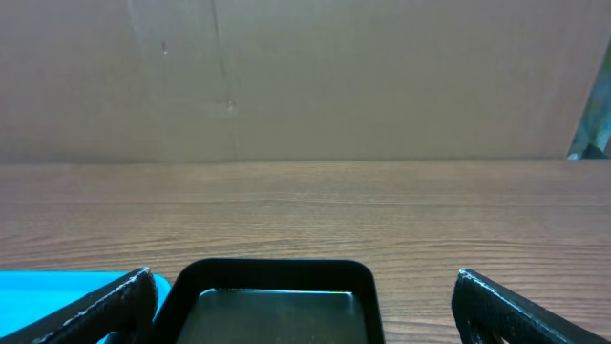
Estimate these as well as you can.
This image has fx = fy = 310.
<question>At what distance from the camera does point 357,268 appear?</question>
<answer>11.8 inches</answer>
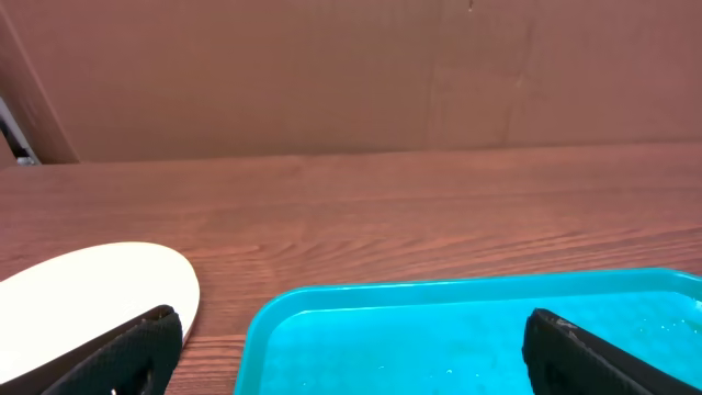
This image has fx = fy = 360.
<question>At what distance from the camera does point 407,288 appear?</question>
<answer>12.4 inches</answer>
